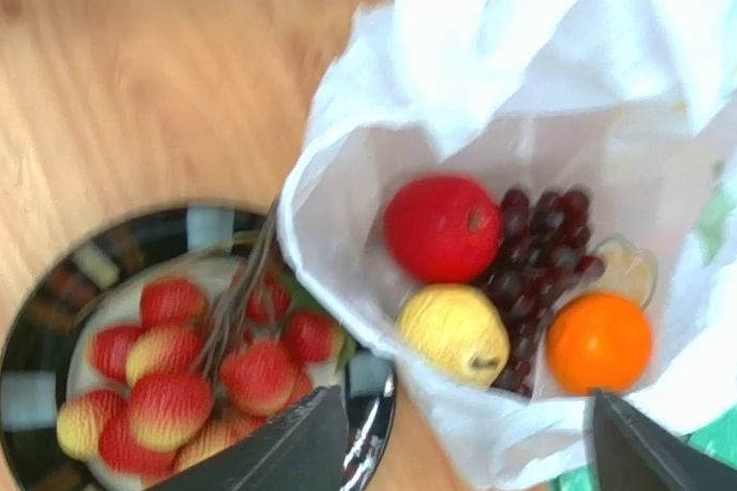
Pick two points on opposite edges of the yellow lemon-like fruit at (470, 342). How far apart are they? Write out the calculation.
Real size: about 7.3 cm
Edges: (416, 292), (501, 371)
Size in pixels = sqrt((501 - 416)^2 + (371 - 292)^2) = 116 px
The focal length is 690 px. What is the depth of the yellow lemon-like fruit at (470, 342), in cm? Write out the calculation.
Depth = focal length * real size / size in pixels = 690 * 7.3 / 116 = 43.4 cm
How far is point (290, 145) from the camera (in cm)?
46.0
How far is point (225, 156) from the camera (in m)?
0.440
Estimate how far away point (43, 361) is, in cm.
37.1
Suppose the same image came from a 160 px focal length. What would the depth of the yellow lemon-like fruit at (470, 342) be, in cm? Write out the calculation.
Depth = focal length * real size / size in pixels = 160 * 7.3 / 116 = 10.1 cm
